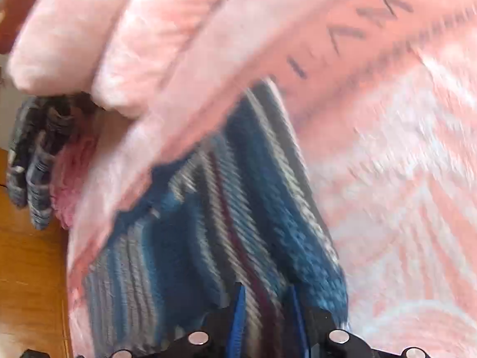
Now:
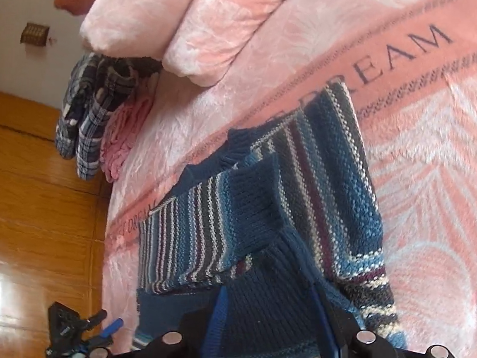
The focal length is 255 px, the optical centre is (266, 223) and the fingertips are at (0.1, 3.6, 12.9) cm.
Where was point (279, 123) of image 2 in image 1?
[197, 149]
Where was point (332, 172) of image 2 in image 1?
[258, 212]
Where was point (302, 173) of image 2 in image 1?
[223, 217]
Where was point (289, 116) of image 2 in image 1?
[207, 138]
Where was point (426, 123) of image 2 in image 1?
[398, 117]
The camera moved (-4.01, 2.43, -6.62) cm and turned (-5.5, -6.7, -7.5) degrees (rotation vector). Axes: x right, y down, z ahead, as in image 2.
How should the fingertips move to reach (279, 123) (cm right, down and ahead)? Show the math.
Match in image 1: (197, 149)
Lens distortion: small
Without the rotation = (197, 149) rotated by (5.5, 6.7, 7.5) degrees = (238, 117)
Shift in x = 238 - 279 = -41 px
Pixels from centre = 238 - 266 = -28 px
Depth = (focal length * move right - pixels from centre * move ahead) / shift = (255 * (-4.01) - (-28) * (-6.62)) / (-41) = (-1022.55 - 185.36) / (-41) = -1207.91 / (-41) = 29.5 cm
Right of the camera ~ 1.6 cm
Down from the camera ~ -12.3 cm
Offset = (right, down, depth) - fingertips = (1.6, -12.3, 29.5) - (0.1, 3.6, 12.9) = (1.5, -15.9, 16.6) cm
Is that point where the fingertips would close? no
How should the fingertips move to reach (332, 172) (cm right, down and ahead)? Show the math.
Match in image 1: (258, 212)
Lens distortion: too large to triangulate
Depth ~ 20.3 cm
Right of the camera ~ 5.5 cm
Down from the camera ~ -4.2 cm
Offset = (right, down, depth) - fingertips = (5.5, -4.2, 20.3) - (0.1, 3.6, 12.9) = (5.4, -7.8, 7.4) cm
Is that point where the fingertips would close? no
